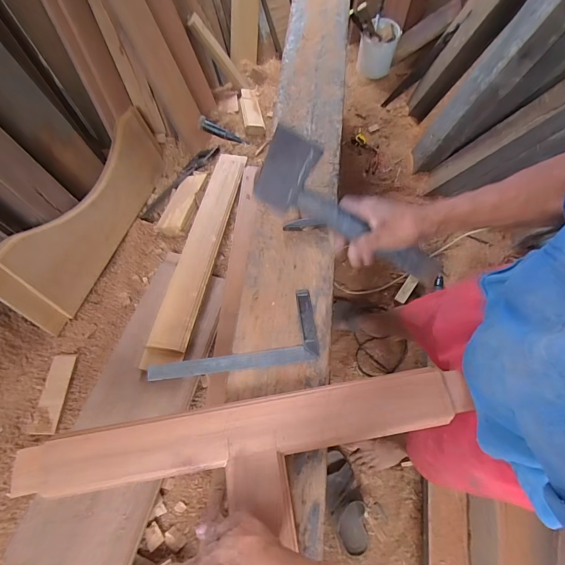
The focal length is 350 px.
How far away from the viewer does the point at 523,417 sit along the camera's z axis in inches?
13.44

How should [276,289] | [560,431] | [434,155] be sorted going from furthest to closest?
[434,155]
[276,289]
[560,431]

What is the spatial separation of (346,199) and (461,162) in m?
1.122

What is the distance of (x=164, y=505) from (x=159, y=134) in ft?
3.520

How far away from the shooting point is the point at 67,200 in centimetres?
86.1

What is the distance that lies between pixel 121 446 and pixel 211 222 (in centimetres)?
60.1

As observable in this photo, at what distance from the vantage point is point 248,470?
20.45 inches

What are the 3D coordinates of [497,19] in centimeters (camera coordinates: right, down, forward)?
(85.6, -104.9, 138.3)

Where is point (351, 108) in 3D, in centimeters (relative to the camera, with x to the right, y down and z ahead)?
(35.4, -89.1, 177.4)

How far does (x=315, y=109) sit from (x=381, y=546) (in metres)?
1.273

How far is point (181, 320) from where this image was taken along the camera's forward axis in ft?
2.579

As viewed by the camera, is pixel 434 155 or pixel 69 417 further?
pixel 434 155

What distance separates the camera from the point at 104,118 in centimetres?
101.8

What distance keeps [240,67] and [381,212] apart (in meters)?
1.320

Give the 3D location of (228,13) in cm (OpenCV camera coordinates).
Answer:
(-21.1, -106.2, 136.7)

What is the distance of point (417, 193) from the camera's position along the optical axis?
1545 millimetres

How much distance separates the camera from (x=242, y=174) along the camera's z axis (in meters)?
1.083

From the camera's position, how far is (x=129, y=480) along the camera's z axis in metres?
0.511

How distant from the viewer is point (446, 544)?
94.1cm

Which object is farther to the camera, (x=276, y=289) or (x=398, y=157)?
(x=398, y=157)

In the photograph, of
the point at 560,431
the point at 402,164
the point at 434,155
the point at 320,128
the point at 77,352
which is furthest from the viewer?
the point at 402,164

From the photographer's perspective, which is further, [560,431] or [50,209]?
[50,209]

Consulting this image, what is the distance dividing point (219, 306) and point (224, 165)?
0.460 metres
